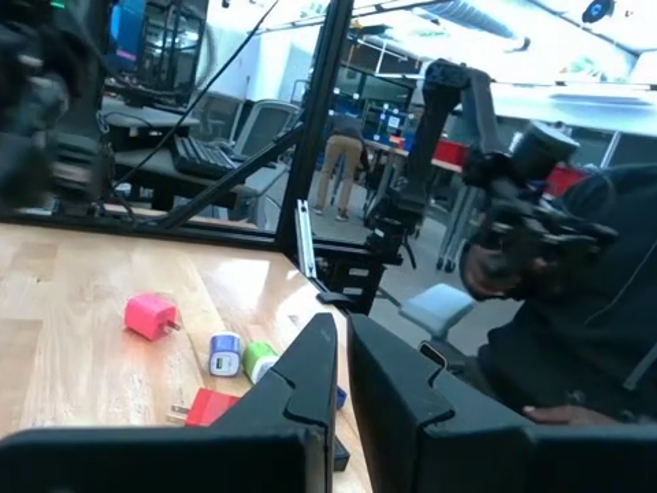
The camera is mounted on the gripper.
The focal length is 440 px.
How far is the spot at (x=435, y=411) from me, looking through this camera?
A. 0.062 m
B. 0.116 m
A. 0.062 m
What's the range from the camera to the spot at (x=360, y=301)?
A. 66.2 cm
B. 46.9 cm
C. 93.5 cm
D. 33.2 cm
C. 93.5 cm
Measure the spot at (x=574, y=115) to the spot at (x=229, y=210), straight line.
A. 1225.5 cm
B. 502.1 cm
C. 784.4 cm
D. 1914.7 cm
B. 502.1 cm
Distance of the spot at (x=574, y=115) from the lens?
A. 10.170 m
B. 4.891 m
B. 4.891 m
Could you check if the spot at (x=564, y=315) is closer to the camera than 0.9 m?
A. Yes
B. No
A. Yes
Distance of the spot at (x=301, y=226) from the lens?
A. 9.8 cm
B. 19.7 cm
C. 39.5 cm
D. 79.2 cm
D. 79.2 cm
